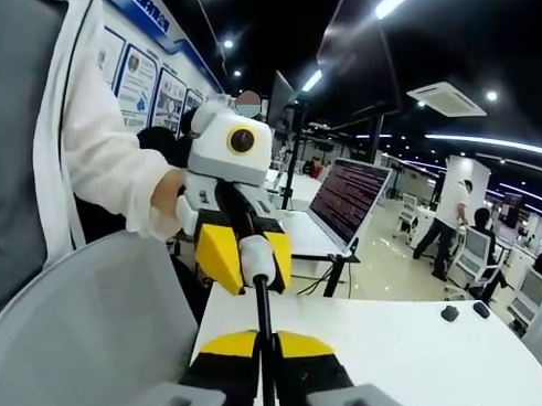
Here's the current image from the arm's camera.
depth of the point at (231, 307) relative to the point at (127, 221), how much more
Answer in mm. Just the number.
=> 233
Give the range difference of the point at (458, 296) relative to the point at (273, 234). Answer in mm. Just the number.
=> 1926
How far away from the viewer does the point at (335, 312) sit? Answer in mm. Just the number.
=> 547
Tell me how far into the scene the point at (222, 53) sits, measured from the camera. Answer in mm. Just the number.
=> 3048
